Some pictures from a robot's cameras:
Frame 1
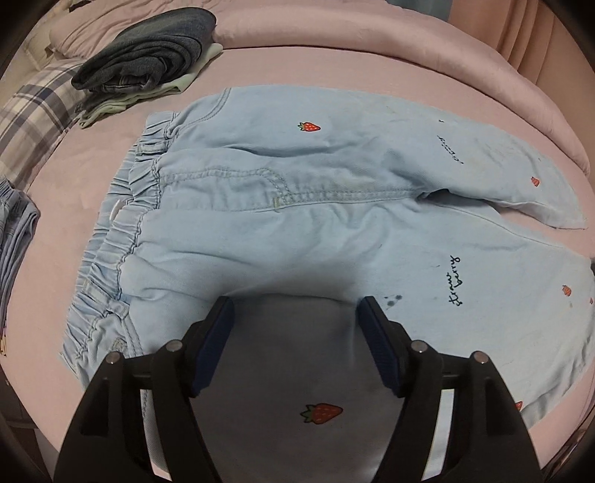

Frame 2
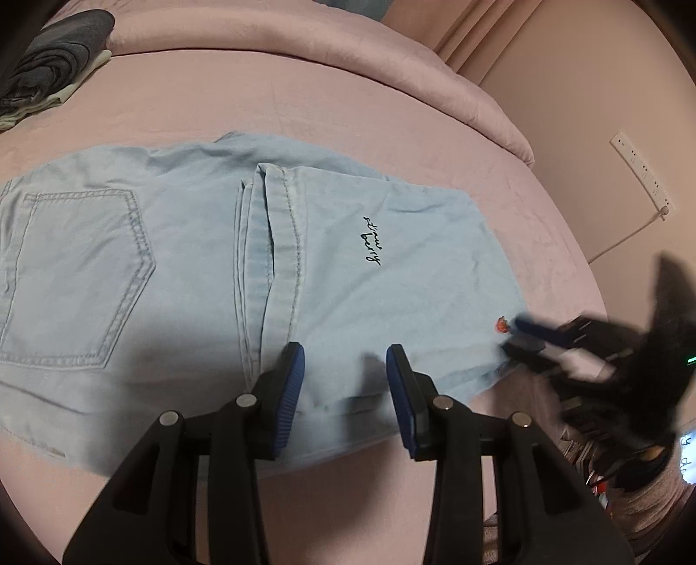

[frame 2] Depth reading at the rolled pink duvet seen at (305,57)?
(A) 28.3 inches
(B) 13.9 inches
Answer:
(B)
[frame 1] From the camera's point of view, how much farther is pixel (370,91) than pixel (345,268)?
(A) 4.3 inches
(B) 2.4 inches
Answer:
(A)
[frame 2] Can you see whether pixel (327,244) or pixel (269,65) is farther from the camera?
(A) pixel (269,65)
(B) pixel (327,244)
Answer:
(A)
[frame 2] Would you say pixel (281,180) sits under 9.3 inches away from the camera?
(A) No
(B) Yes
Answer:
(B)
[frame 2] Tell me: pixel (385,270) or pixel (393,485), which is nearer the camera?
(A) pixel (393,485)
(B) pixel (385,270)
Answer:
(A)
